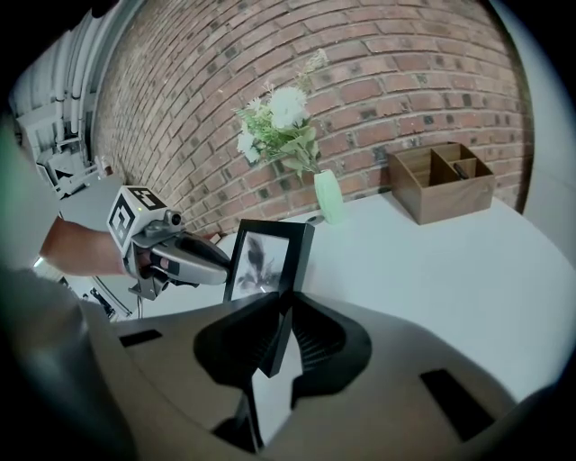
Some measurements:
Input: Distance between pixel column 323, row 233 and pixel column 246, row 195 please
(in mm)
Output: 315 mm
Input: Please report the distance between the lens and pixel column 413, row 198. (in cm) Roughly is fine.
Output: 20 cm
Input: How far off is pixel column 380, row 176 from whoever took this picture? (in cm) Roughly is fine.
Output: 33 cm
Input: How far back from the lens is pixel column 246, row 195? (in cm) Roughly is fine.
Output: 48 cm
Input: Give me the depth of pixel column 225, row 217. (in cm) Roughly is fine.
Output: 56 cm
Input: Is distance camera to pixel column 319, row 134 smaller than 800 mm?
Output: Yes
